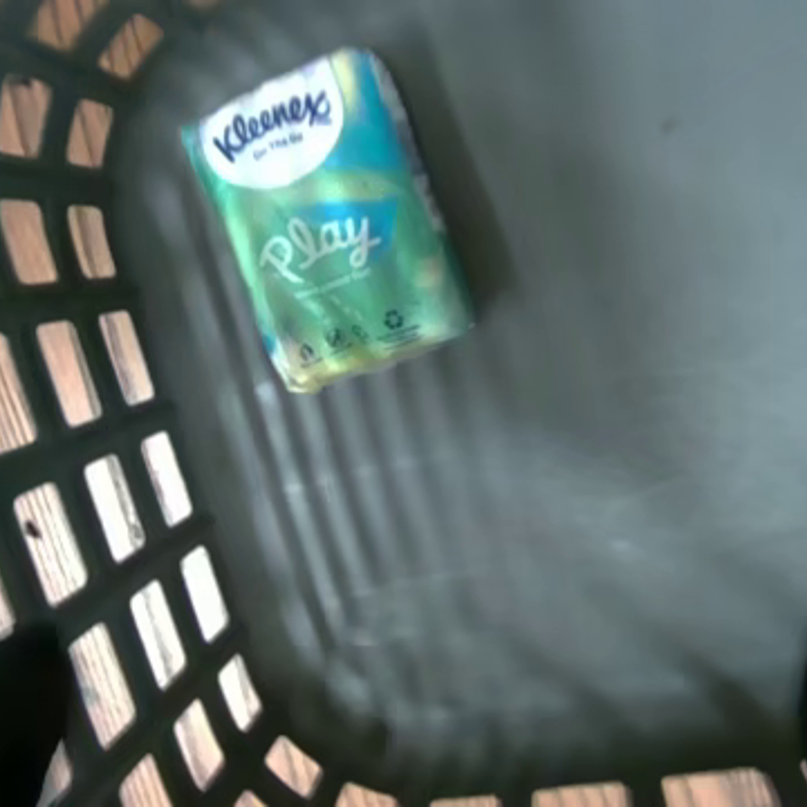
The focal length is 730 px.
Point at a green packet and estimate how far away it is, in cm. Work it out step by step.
Pixel: (303, 158)
Opposite edges: (275, 78), (388, 364)
Apparent size = √((388 − 275)² + (364 − 78)²) = 308 px
Physical size ≈ 7.3 cm
Depth = focal length × physical size ÷ apparent size = 730 × 7.3 ÷ 308 = 17.3 cm
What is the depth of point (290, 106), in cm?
17.2
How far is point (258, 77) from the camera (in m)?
0.198
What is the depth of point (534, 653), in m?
0.219
